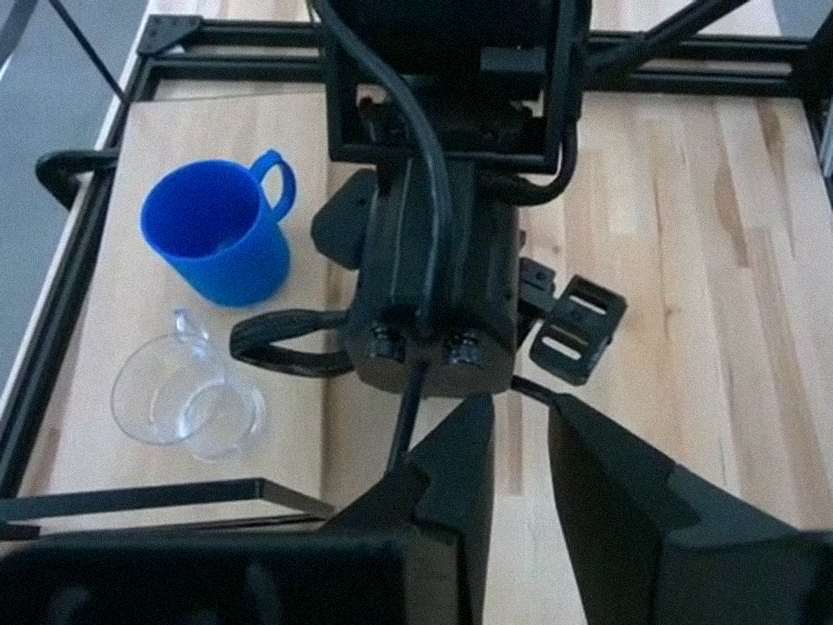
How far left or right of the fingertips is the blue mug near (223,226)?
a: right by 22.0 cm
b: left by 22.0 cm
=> b
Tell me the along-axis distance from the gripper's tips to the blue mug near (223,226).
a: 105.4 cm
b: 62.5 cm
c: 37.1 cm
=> c
